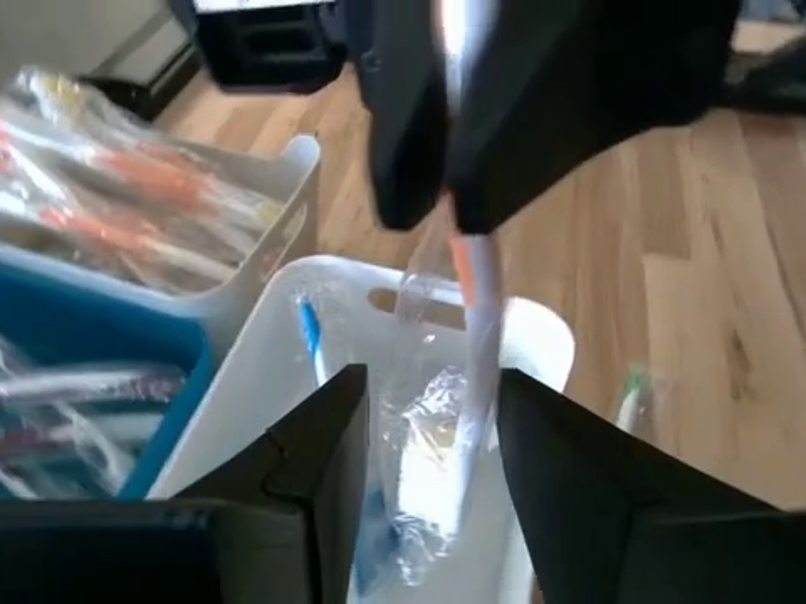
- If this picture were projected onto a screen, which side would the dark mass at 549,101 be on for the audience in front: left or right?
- right
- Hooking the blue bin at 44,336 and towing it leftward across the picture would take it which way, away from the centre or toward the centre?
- away from the centre
